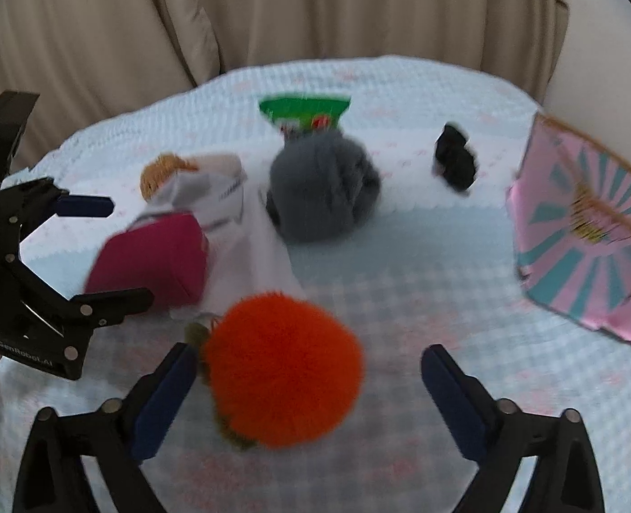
[INFO] the orange fuzzy ball seen at x=281, y=369 distance from lens (meters): 0.11
[INFO] the spot at x=353, y=79 distance from lens (meters): 0.46
[INFO] the spot at x=357, y=425 distance from lens (meters): 0.13
[INFO] the spot at x=275, y=500 distance from lens (meters): 0.11
[INFO] the spot at x=115, y=396 distance from lens (meters): 0.14
